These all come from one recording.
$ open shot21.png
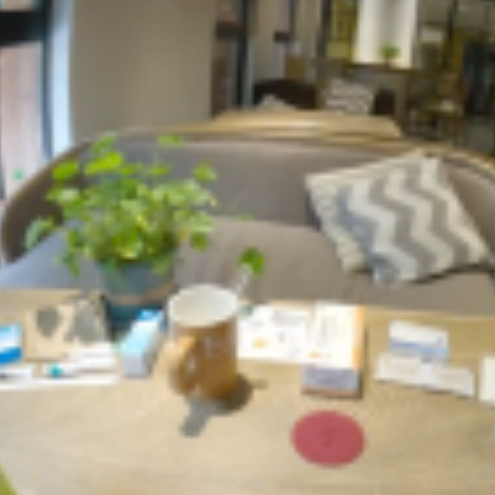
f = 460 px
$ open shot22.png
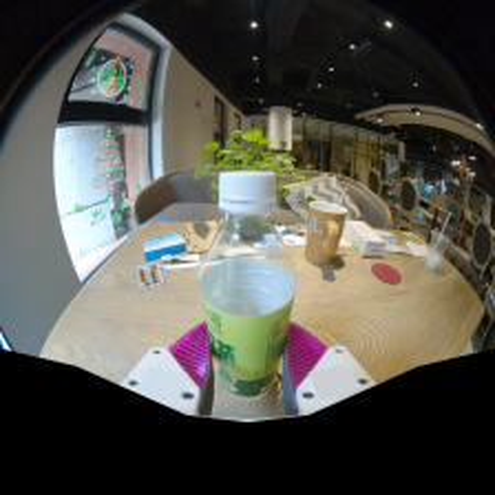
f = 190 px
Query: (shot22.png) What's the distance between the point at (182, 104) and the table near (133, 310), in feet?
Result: approx. 7.8 ft
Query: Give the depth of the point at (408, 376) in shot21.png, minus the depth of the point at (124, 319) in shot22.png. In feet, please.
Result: 1.2 ft
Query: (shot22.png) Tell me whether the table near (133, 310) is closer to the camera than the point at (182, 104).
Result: yes
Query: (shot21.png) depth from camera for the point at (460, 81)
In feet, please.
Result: approx. 17.6 ft
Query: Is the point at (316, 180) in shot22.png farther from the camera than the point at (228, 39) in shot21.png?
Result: no
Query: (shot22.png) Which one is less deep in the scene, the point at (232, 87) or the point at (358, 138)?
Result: the point at (232, 87)
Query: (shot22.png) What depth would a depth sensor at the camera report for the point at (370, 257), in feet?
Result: approx. 1.5 ft
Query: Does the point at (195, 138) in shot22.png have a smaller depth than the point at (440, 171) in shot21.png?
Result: no
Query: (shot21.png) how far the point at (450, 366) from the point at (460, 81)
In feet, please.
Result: approx. 19.2 ft
